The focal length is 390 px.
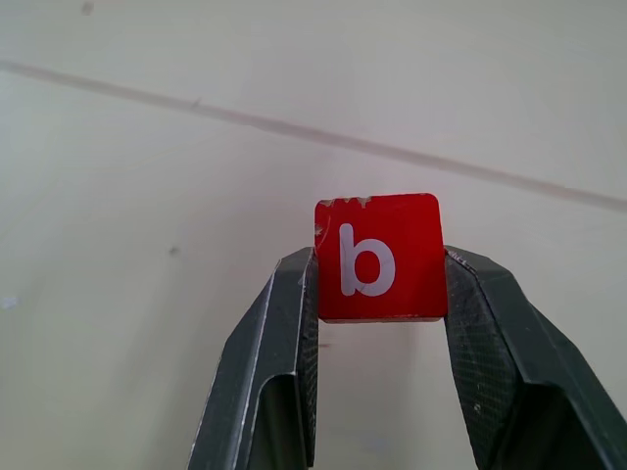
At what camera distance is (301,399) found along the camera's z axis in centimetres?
6.3

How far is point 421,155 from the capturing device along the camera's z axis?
0.467 feet

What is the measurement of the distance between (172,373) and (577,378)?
0.095 meters

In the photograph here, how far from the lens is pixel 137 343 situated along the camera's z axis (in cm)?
11.3

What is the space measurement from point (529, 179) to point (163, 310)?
0.131m

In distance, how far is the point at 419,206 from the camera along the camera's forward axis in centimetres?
9.7

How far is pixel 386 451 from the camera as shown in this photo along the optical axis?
81mm

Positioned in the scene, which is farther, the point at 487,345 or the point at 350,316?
the point at 350,316

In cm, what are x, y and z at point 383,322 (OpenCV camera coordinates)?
(1.9, 2.2, 9.6)

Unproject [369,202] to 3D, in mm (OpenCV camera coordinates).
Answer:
(16, -8, 101)

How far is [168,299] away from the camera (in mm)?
118

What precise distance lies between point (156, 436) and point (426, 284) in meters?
0.080

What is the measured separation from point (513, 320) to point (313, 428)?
0.041m

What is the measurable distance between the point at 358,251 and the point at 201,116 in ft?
0.318

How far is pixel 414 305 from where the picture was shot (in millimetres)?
91

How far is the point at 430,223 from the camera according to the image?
0.095 metres

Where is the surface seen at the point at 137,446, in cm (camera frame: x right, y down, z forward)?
(-4.5, 5.6, 10.0)

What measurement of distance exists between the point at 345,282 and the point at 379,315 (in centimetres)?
1.2

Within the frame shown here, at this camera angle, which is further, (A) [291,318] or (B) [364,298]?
(B) [364,298]

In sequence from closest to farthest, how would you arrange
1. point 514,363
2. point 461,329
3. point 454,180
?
point 514,363 < point 461,329 < point 454,180

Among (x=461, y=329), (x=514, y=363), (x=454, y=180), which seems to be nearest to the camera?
(x=514, y=363)

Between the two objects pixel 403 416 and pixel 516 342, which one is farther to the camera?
pixel 403 416

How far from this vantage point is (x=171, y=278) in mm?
121
